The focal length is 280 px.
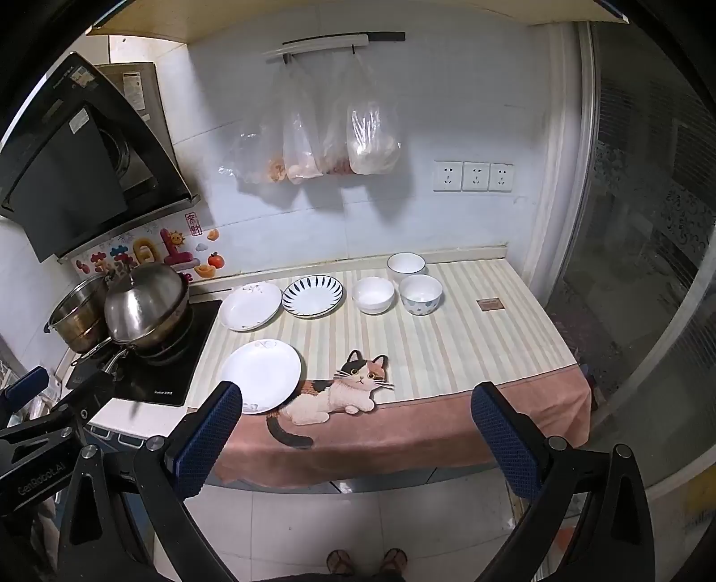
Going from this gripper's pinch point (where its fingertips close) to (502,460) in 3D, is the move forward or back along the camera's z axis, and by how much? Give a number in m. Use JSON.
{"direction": "back", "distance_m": 0.050}

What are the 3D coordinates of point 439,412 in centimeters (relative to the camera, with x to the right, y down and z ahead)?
(16.7, 21.6, 51.0)

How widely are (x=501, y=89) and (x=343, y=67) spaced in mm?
428

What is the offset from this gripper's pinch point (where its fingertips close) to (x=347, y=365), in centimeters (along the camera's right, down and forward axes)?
(-2.1, 10.2, 49.3)

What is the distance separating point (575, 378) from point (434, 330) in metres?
0.394

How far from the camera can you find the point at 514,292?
2.445 feet

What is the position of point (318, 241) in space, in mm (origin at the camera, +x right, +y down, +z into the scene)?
(-115, -190, 824)

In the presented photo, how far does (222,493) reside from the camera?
1006 mm

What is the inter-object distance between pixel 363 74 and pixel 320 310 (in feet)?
2.050

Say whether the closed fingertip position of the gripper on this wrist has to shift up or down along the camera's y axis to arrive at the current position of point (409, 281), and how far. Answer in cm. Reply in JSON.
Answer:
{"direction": "up", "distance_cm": 9.7}

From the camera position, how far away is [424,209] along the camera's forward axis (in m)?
0.767

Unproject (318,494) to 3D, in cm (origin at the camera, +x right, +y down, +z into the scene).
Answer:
(-16.8, 85.2, 102.5)

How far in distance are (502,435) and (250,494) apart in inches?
54.37

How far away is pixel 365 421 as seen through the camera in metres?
0.514

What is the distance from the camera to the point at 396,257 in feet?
2.700

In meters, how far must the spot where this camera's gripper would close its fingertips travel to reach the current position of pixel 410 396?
0.457

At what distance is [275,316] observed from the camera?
0.770m

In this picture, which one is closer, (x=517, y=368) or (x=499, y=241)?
(x=517, y=368)

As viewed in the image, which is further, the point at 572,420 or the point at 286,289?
the point at 286,289

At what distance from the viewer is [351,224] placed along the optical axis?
2.598 ft

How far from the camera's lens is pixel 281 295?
82.5 cm

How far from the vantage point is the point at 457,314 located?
704mm

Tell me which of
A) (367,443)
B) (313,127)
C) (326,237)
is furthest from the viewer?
(326,237)

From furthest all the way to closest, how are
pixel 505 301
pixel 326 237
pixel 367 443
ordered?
pixel 326 237
pixel 505 301
pixel 367 443

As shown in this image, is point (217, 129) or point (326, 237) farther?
point (326, 237)

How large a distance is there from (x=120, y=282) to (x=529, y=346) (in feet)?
3.593

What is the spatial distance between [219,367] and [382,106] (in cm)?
73.8
